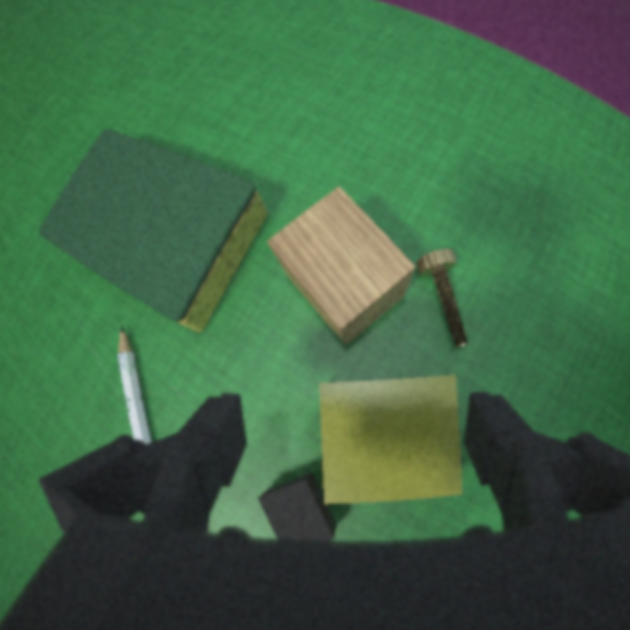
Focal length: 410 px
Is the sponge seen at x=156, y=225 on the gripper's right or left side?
Left.
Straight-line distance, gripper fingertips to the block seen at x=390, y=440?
53 millimeters.
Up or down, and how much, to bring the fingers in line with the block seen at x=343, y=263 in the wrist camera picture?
Up 36 millimeters.
